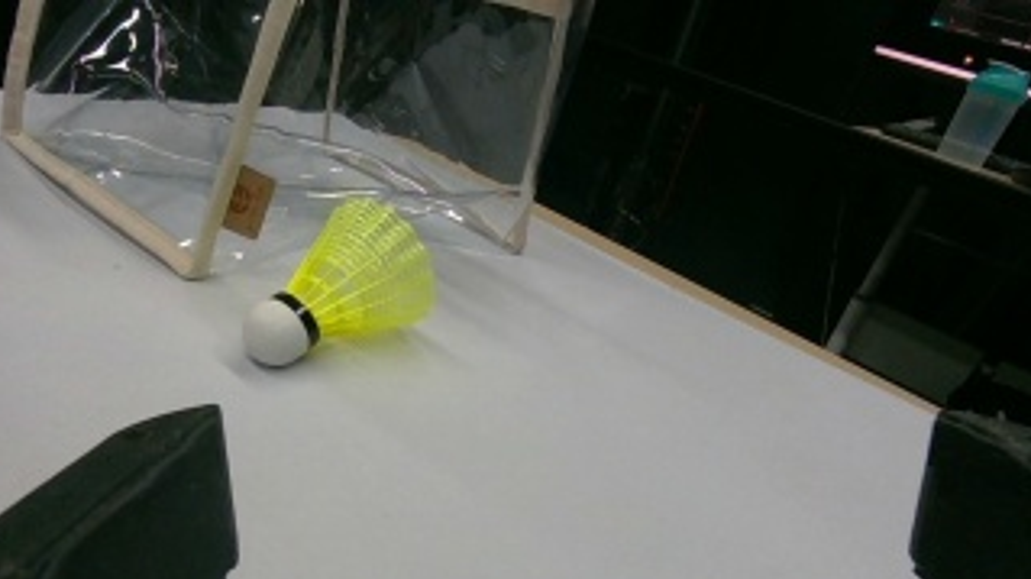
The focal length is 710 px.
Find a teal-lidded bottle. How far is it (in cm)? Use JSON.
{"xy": [990, 108], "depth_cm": 113.1}
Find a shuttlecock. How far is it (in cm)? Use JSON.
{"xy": [340, 286], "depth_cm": 29.5}
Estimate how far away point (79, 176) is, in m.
0.371
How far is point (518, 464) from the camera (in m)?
0.277
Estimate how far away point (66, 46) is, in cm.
40.4
